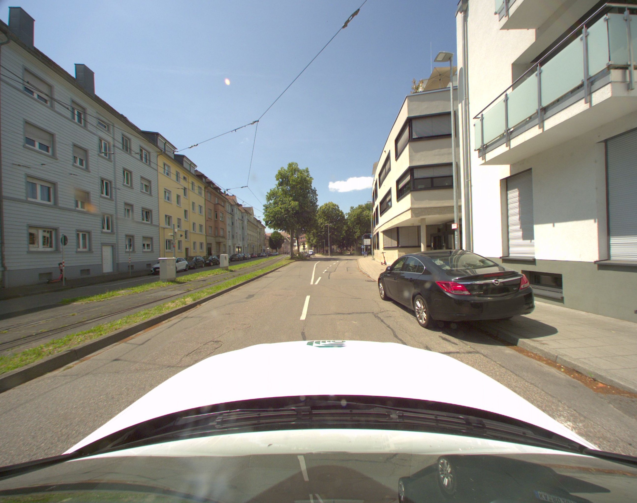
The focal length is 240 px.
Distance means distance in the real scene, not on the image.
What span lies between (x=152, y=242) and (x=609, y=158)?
32015mm

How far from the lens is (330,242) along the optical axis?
75.4m

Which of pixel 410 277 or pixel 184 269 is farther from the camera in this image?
pixel 184 269

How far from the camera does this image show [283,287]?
10.6 meters

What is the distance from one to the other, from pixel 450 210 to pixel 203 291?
1373 cm

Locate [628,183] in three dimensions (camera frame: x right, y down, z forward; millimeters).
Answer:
(5678, -1219, 4434)

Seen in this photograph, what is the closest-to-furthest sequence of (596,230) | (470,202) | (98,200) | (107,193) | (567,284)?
(596,230)
(567,284)
(470,202)
(98,200)
(107,193)

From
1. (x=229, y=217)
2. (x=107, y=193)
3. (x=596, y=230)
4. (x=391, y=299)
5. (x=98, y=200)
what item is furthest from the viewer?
(x=229, y=217)

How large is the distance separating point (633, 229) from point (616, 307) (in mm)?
1470

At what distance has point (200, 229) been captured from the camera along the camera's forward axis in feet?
132

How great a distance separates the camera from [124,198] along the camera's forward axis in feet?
71.5

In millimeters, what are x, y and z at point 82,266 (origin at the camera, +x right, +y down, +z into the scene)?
(-17366, 1184, 17196)

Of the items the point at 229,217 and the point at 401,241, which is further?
the point at 229,217

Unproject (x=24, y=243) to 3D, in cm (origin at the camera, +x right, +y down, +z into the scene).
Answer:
(-1700, -35, 1357)

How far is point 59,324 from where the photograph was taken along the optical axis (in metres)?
5.60

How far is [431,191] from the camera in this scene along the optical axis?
14.3 m

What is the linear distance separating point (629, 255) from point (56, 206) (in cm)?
2568

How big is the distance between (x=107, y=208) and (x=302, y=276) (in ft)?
58.8

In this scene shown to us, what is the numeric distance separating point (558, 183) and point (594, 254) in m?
1.74

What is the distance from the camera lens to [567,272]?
5.39 meters

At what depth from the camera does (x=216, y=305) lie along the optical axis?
7382 mm

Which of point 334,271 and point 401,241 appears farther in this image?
point 401,241

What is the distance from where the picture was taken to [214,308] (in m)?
6.83
